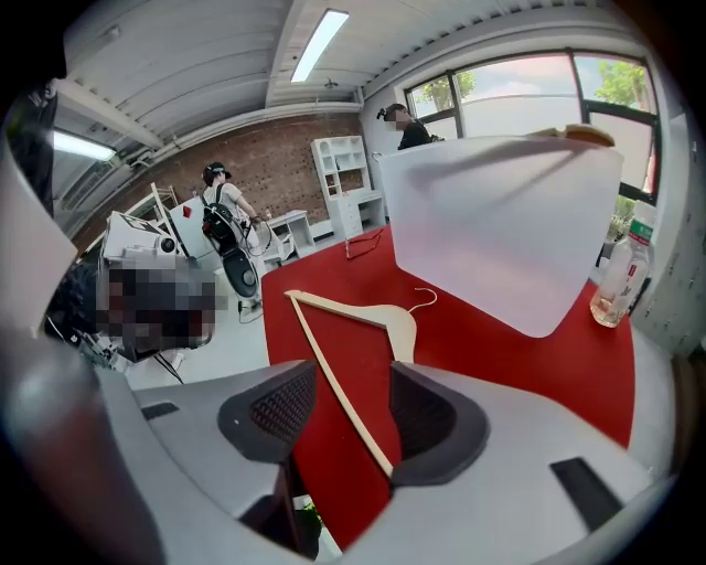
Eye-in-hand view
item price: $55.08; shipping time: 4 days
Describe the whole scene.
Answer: A gripper with two dark, textured fingers reaches over a red tabletop, where a light-coloured hanger lies near a translucent white bin and a clear bottle with a green label or cap. Behind it, one person wearing a backpack-like device stands near white furniture and a brick wall, and another person is near the large windows. Parts of the image have been pixelated.
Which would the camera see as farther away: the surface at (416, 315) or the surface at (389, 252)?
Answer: The surface at (389, 252).
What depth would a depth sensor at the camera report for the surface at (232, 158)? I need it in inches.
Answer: Roughly 79.6 inches.
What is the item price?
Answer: $55.08
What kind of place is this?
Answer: An indoor workspace or lab room
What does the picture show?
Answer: A wide-angle view from a gripper over a red table holding a hanger, a whitish bin and a bottle, with two people in the room behind.
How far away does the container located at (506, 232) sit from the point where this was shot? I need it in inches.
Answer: Roughly 5.9 inches.
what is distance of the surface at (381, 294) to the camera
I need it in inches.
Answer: Roughly 12.3 inches.
